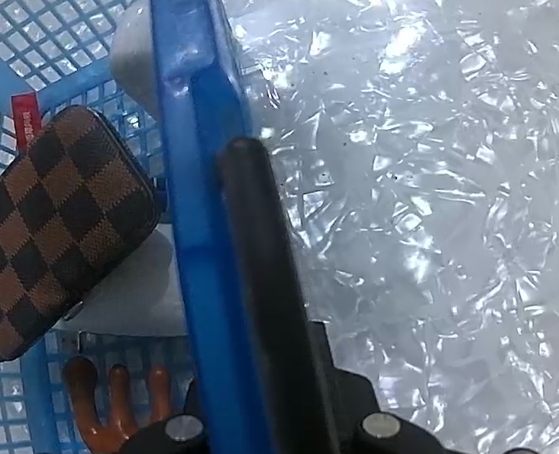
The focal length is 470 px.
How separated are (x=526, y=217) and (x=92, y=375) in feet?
0.694

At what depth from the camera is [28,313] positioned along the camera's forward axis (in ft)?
0.493

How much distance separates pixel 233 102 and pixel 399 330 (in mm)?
150

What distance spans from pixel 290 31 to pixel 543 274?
0.601ft

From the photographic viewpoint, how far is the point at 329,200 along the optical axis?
21.5 cm

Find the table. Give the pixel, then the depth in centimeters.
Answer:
(537, 152), 19.6 centimeters

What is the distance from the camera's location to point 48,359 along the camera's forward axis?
212 millimetres

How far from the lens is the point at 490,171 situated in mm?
200

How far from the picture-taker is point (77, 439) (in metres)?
0.200

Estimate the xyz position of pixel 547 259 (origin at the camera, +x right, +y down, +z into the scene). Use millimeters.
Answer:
(119, 15, 183)

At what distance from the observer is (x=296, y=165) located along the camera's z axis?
0.224 metres

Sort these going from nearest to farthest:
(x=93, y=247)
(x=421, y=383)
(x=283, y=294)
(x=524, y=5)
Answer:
(x=283, y=294), (x=93, y=247), (x=421, y=383), (x=524, y=5)

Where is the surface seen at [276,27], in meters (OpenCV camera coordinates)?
(-0.001, -0.114, 0.251)

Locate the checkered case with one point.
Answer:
[49, 229]

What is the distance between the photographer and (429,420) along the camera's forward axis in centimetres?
17.7

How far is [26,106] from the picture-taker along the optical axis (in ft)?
0.763

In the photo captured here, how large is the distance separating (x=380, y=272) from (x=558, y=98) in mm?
128

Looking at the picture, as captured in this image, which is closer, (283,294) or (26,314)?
(283,294)

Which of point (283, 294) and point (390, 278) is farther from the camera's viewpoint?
point (390, 278)
